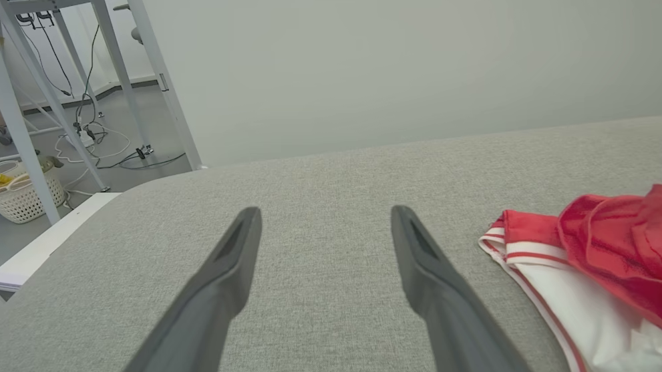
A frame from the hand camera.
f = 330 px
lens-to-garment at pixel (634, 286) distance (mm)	169
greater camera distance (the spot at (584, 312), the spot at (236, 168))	spot at (236, 168)
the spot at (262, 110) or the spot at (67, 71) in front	spot at (262, 110)
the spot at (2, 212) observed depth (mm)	1103
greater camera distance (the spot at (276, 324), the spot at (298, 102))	spot at (298, 102)
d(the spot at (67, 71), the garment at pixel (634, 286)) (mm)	2888
